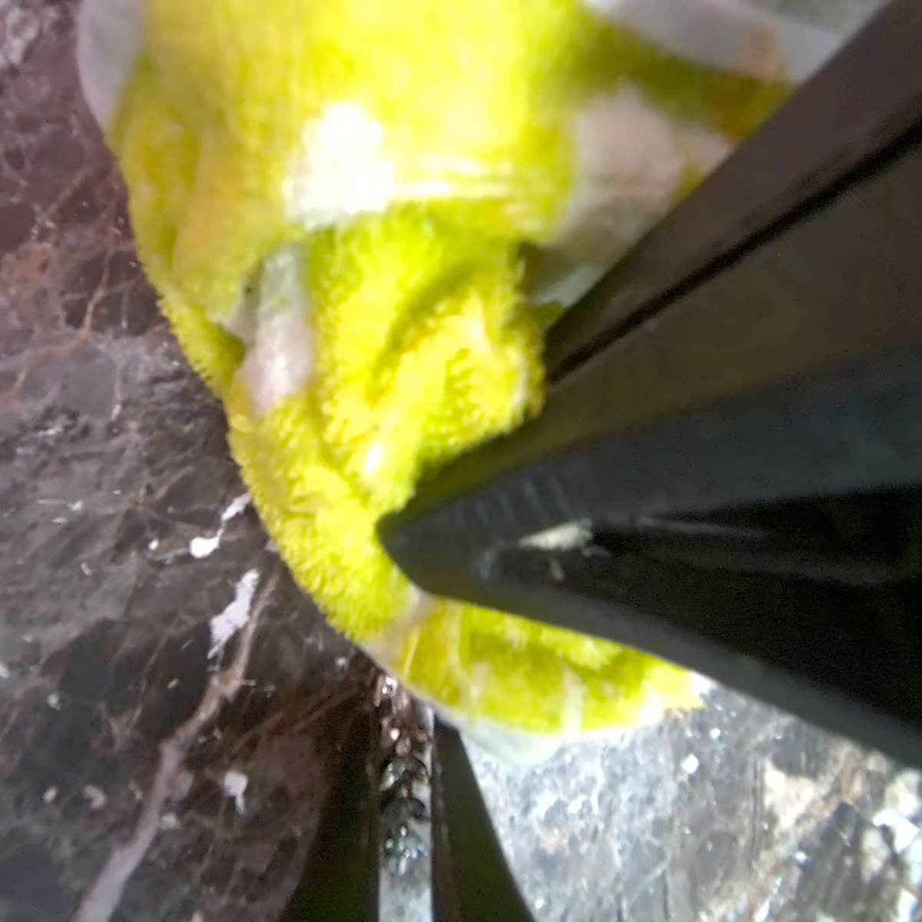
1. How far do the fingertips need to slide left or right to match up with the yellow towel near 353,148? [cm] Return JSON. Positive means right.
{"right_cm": -0.5}
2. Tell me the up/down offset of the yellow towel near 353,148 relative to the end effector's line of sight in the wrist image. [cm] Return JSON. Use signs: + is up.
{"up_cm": 8.9}
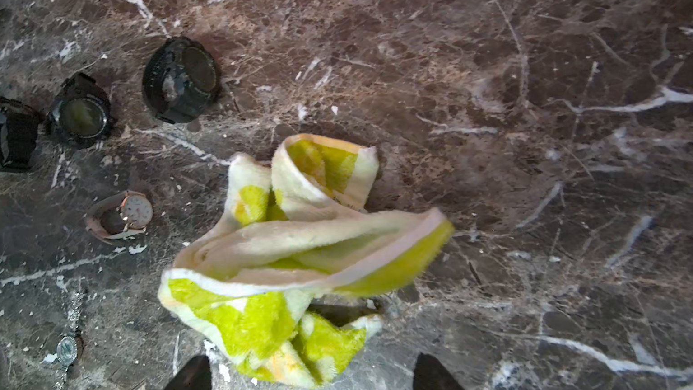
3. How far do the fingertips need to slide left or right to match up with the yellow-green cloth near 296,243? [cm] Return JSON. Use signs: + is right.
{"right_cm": -0.9}
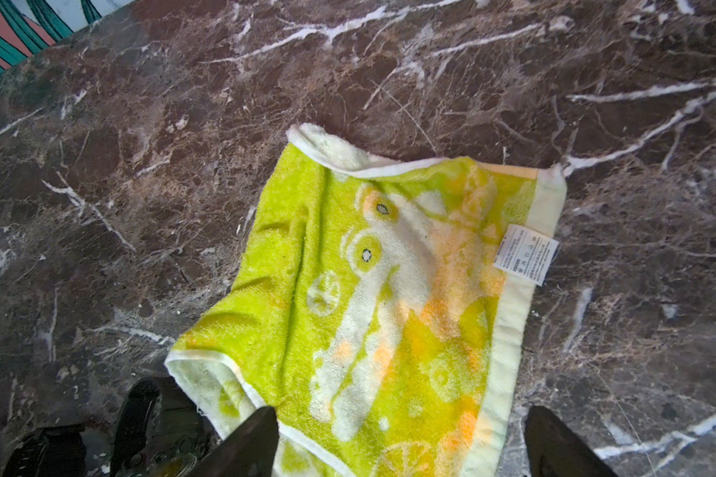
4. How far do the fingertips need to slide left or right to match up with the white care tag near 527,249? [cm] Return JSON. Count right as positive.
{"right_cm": 8.7}
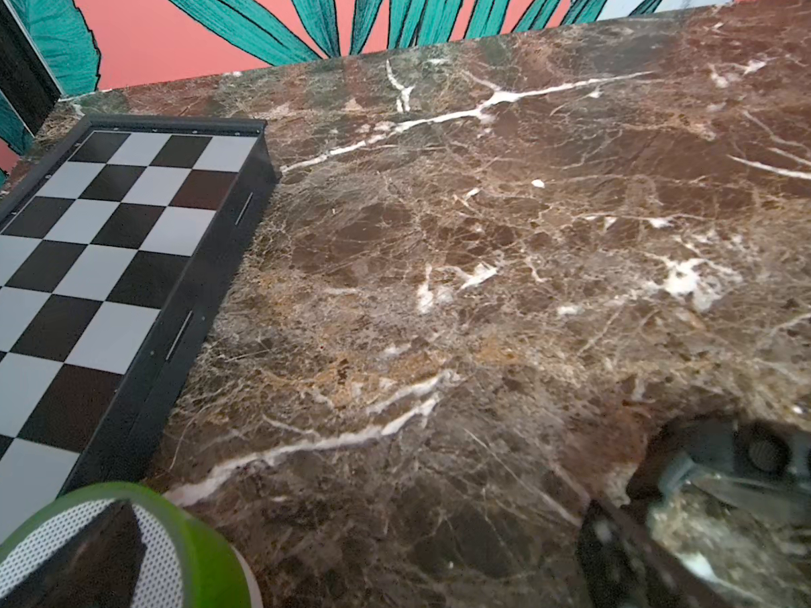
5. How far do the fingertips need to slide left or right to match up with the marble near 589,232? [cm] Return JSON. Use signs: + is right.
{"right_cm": 11.8}
